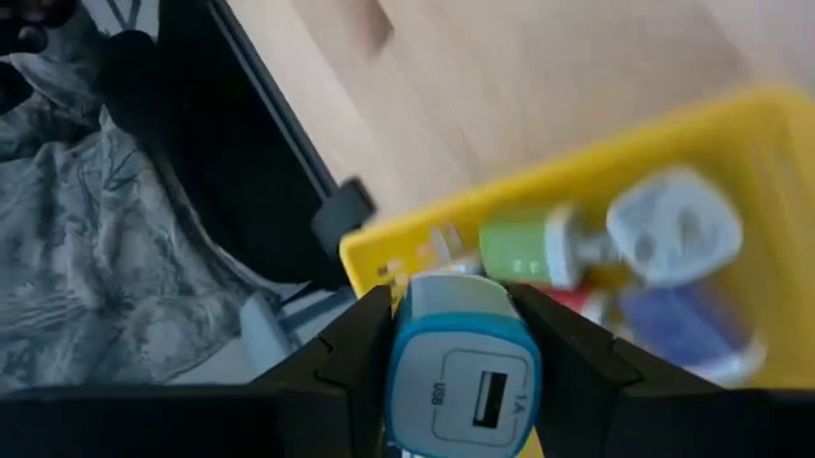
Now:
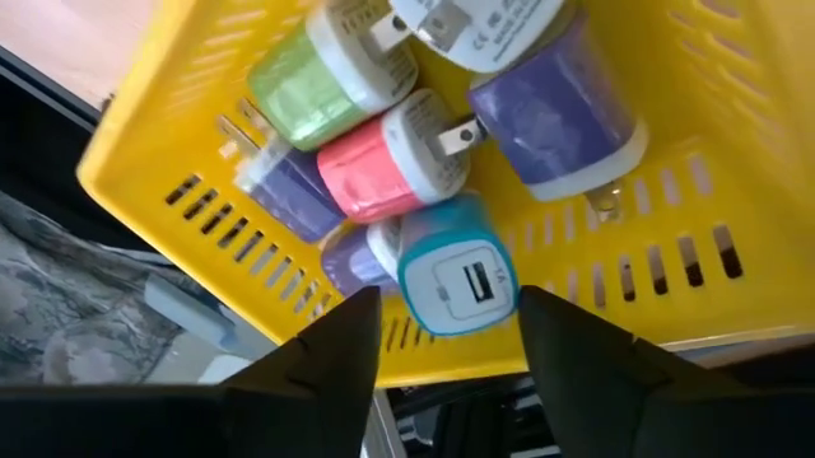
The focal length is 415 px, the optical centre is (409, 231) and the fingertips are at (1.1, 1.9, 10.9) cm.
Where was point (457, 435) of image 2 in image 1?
out of view
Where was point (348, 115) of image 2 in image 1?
[542, 275]
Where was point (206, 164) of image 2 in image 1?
[407, 254]
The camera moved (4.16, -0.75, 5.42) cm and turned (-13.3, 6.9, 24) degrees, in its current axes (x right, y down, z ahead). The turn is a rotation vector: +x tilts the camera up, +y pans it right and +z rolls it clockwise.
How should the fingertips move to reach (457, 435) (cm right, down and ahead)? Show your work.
Match in image 1: out of view, so can't triangulate
Depth by eye ≈ 17.9 cm
Right of the camera = (x - centre x) * depth / focal length = (457 - 409) * 17.9 / 415 = 2.1 cm
Down from the camera = (y - centre y) * depth / focal length = (435 - 231) * 17.9 / 415 = 8.8 cm
From the fingertips = (right, down, depth) - fingertips = (2.1, 8.8, 17.9) - (1.1, 1.9, 10.9) = (1.0, 6.9, 7.0) cm
Between the fingers? no
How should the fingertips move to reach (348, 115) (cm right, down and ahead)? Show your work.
Match in image 1: (542, 275)
Lens distortion: small
With the camera's turn undone = (542, 275) rotated by (13.3, -6.9, -24) degrees = (478, 134)
Parallax in x = 478 - 348 = 130 px
Pixels from centre = 478 - 409 = 69 px
Depth = (focal length * move right - pixels from centre * move ahead) / parallax = (415 * 4.16 - 69 * 5.42) / 130 = (1726.4 - 373.98) / 130 = 1352.42 / 130 = 10.4 cm
Right of the camera = (x - centre x) * depth / focal length = (348 - 409) * 10.4 / 415 = -1.5 cm
Down from the camera = (y - centre y) * depth / focal length = (115 - 231) * 10.4 / 415 = -2.9 cm
From the fingertips = (right, down, depth) - fingertips = (-1.5, -2.9, 10.4) - (1.1, 1.9, 10.9) = (-2.6, -4.8, -0.5) cm
Between the fingers? no
